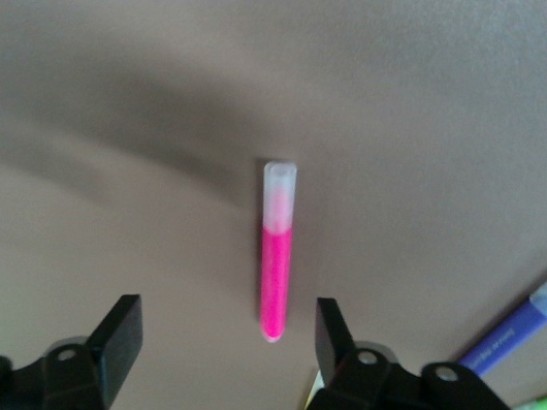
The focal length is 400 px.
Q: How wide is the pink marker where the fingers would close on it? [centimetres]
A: 1.6 cm
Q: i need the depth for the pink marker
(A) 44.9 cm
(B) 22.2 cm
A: (B)
